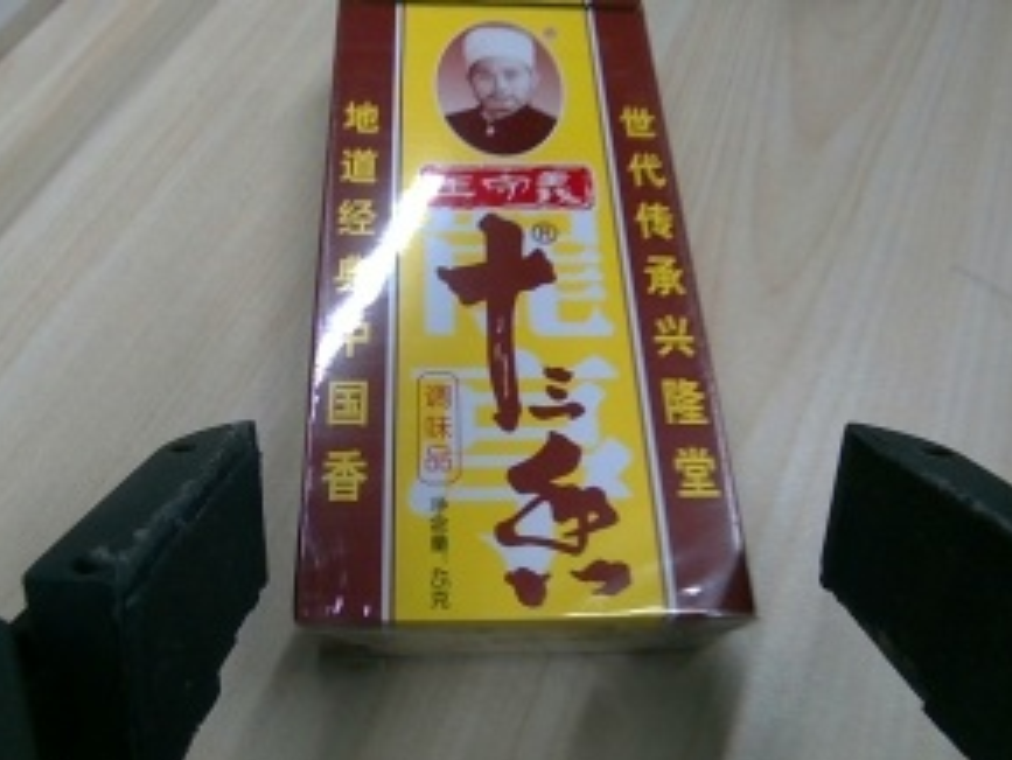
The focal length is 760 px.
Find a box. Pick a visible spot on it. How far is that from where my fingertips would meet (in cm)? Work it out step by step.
Where the fingertips would meet: pixel (548, 464), depth ≈ 11.2 cm
Box: pixel (520, 516), depth ≈ 9.6 cm
Forward = object depth - fingertip depth = 9.6 - 11.2 = -1.6 cm
Right of the fingertips ≈ -0.5 cm
Down from the fingertips ≈ 0.6 cm
Total distance = √(forward² + right² + down²) = √((-1.6)² + (-0.5)² + 0.6²) = 1.8 cm
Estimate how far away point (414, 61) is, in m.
0.130
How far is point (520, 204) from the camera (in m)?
0.117
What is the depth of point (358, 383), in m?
0.102
